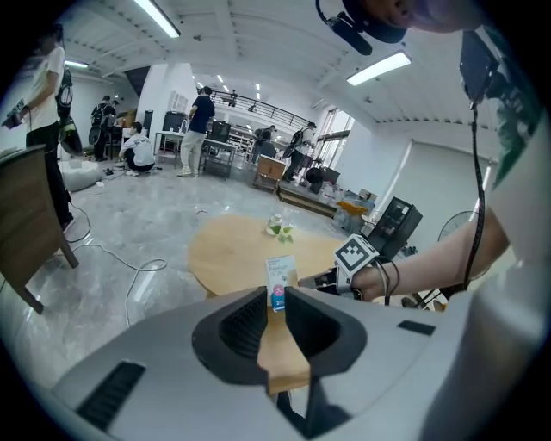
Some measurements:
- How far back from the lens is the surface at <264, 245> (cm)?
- ~55.8 cm.
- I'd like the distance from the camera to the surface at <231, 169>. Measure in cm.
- ~306.8 cm.
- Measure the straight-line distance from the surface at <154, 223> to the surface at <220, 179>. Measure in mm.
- ~2048 mm.
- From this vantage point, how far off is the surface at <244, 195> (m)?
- ~2.401 m.
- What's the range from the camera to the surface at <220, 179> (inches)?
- ~109.0 in.
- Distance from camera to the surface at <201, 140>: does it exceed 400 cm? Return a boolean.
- False
